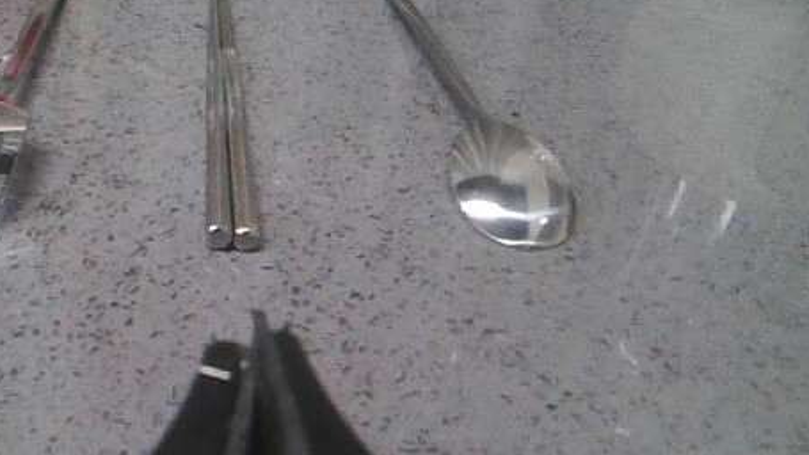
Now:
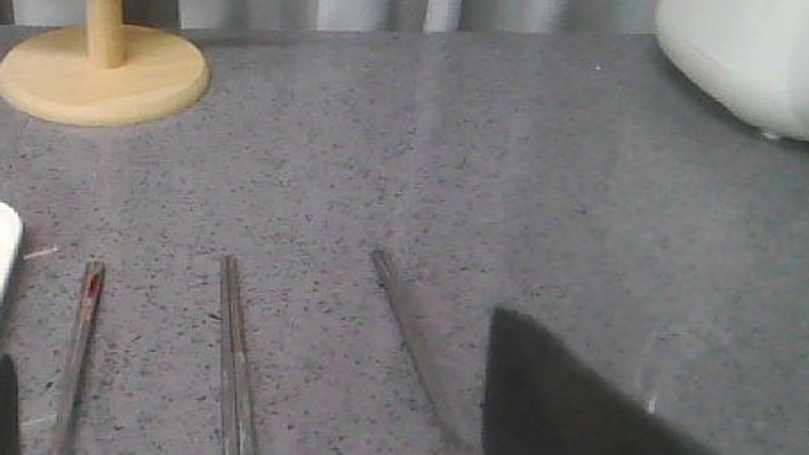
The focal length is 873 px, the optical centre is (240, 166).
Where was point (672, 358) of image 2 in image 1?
[733, 94]
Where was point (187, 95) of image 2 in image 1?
out of view
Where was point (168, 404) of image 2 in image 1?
[141, 86]
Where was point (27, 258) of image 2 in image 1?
out of view
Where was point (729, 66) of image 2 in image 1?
out of view
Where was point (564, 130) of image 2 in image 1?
out of view
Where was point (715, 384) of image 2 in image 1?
[784, 117]
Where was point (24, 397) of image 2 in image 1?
out of view
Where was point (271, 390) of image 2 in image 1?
[265, 85]
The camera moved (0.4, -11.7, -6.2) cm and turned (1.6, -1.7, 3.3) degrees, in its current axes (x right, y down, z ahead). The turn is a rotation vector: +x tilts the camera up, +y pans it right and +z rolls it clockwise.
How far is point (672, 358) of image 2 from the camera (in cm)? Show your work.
In image 1: (733, 94)
Lens distortion: small
Without the rotation = (733, 94) rotated by (-1.6, 1.7, -3.3) degrees = (762, 88)
Shift in y = 88 − 358 = -270 px
Pixels from centre = 88 − 166 = -78 px
Depth = (focal length × move down − pixels from centre × move ahead) ÷ shift = (873 × (-11.7) − (-78) × (-6.2)) ÷ (-270) = (-10214.1 − 483.6) ÷ (-270) = -10697.7 ÷ (-270) = 39.6 cm
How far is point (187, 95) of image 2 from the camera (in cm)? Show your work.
In image 1: out of view, so can't triangulate
Depth by eye ≈ 59.8 cm
